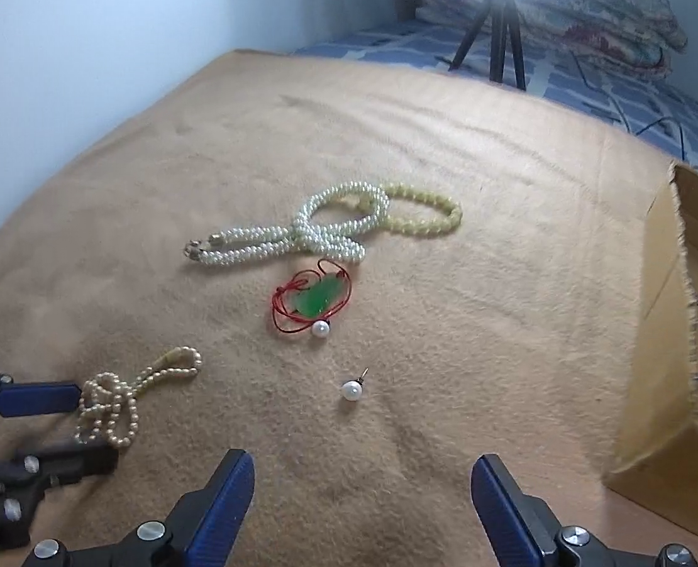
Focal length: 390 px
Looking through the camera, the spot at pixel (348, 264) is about 224 millimetres away.
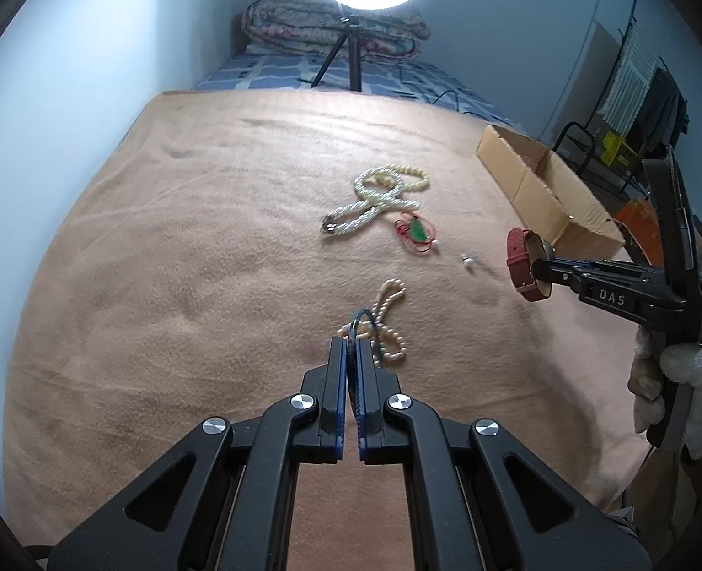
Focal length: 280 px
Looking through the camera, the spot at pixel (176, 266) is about 201 millimetres away.
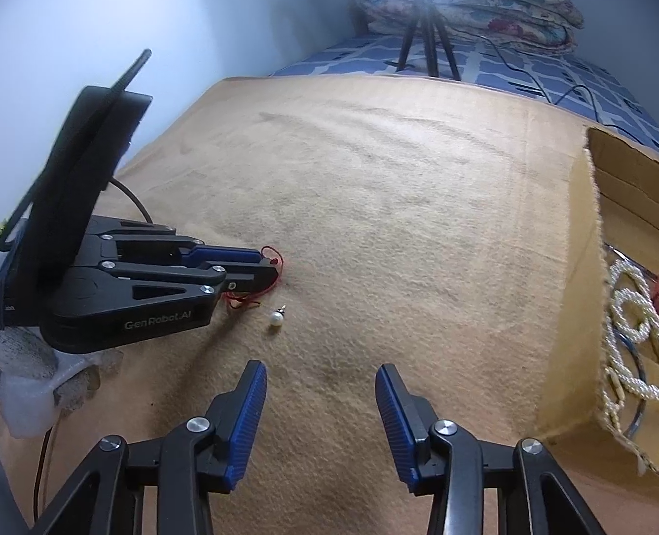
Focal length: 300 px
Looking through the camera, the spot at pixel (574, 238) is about 164 millimetres away.
